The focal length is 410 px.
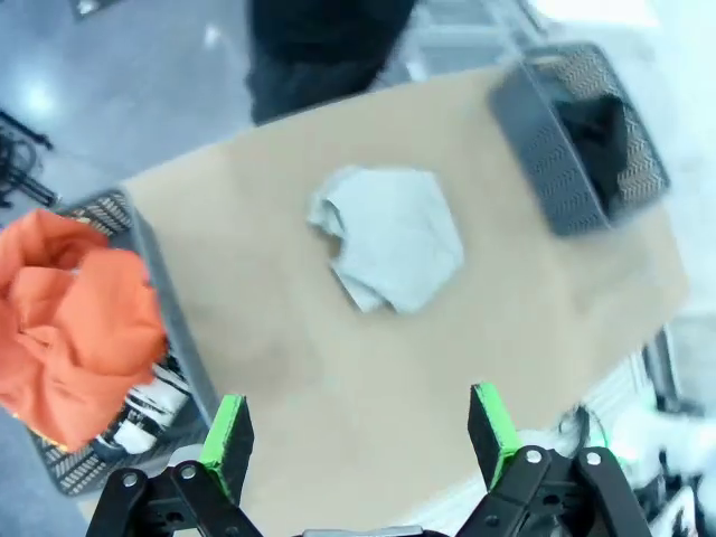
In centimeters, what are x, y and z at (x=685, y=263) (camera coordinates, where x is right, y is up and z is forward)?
(155.3, 2.8, 146.3)

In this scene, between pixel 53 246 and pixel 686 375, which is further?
pixel 686 375

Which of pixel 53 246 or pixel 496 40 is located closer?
pixel 53 246

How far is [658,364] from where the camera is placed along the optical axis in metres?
1.61

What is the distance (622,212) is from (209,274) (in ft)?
2.18

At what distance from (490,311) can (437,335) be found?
90 millimetres

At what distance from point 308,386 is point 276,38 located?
553mm

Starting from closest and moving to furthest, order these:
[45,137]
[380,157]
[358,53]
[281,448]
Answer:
1. [281,448]
2. [380,157]
3. [358,53]
4. [45,137]

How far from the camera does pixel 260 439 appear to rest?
0.48 m

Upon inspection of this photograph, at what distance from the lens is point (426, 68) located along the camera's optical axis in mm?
1528

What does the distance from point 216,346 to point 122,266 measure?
0.16m

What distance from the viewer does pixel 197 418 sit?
1.526ft

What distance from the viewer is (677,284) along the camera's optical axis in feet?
2.17

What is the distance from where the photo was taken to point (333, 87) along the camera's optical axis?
2.391 ft

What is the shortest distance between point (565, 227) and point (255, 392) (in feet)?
1.67

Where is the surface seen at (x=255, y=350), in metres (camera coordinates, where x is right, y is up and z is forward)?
(-0.128, -0.103, 0.495)

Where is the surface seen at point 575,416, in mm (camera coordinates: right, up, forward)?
(456, -307, 720)

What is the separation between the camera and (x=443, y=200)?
528mm

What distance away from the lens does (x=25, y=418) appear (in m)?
0.30

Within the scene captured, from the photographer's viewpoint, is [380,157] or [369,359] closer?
[369,359]

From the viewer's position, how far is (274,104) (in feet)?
2.55

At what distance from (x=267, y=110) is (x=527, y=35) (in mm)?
1642

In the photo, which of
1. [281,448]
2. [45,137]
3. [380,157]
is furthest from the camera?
[45,137]
